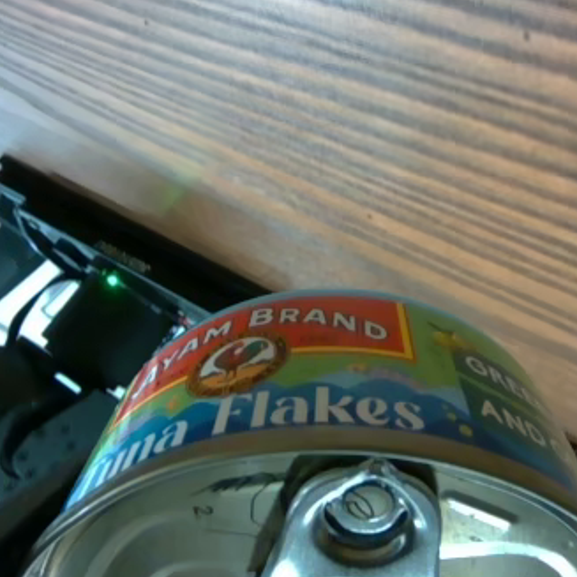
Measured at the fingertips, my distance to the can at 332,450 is 4 centimetres.
